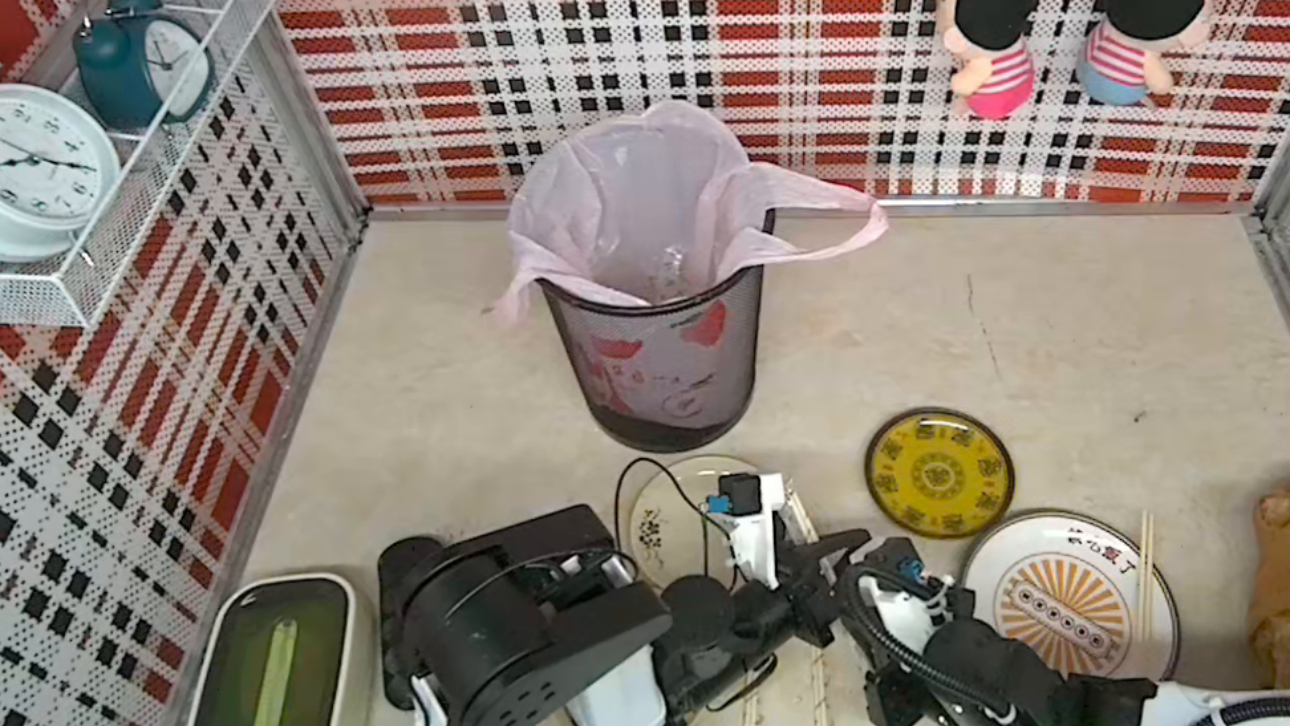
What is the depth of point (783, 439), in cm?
103.2
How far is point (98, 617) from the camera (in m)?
0.817
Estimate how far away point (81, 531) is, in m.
0.797
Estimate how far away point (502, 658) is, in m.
0.493
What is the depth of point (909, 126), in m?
1.219
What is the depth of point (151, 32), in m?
0.737
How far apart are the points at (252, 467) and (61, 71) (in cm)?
47.7
